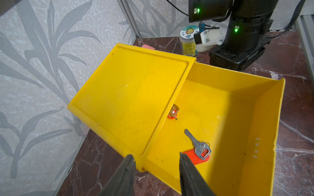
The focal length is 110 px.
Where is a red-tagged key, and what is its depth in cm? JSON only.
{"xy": [199, 151], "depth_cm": 18.9}
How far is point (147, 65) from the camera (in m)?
0.22
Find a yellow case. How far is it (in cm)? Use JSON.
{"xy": [132, 95], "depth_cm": 19.9}
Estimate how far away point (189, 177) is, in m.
0.07
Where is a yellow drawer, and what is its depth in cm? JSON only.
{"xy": [264, 135], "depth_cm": 14.5}
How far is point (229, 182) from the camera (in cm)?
16.8
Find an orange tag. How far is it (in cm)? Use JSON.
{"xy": [171, 117], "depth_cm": 22.5}
